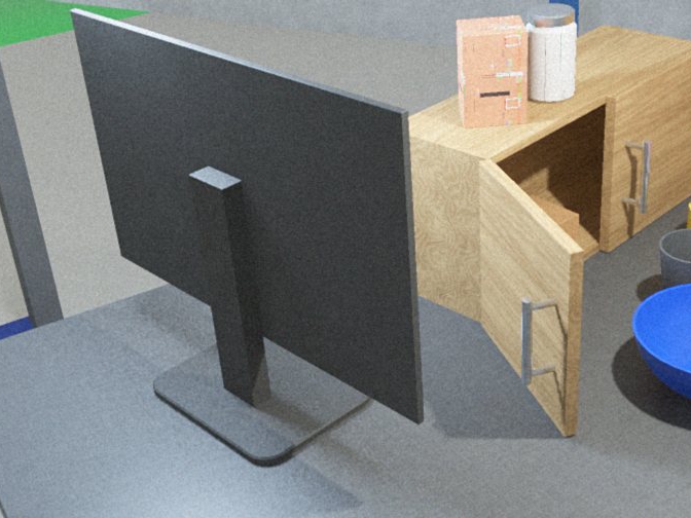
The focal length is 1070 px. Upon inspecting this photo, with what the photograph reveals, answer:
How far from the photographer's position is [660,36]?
150.6 centimetres

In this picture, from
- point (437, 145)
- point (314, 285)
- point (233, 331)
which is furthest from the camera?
point (437, 145)

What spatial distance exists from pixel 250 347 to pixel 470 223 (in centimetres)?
30.4

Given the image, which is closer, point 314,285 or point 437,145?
point 314,285

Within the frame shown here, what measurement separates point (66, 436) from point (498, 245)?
52.4cm

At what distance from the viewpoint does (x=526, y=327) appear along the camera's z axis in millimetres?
1064

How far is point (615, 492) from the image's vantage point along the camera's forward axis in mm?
1041

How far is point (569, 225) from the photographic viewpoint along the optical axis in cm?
144.4

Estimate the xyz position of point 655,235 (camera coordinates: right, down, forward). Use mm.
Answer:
(425, -32, 1469)

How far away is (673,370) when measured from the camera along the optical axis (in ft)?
3.60

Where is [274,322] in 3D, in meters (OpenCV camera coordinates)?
(-0.076, 0.067, 1.133)

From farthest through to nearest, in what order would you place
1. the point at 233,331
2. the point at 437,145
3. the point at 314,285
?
1. the point at 437,145
2. the point at 233,331
3. the point at 314,285

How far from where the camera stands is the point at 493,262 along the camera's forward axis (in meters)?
1.22

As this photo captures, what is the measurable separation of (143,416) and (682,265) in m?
0.64

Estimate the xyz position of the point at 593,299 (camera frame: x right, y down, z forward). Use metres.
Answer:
(0.311, 0.051, 1.342)

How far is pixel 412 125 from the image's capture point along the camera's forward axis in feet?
4.26

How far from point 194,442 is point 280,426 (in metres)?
0.09

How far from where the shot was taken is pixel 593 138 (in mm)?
1640

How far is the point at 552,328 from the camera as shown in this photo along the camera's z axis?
1.08m

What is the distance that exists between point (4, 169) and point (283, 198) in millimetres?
1478

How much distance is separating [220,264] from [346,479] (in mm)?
256
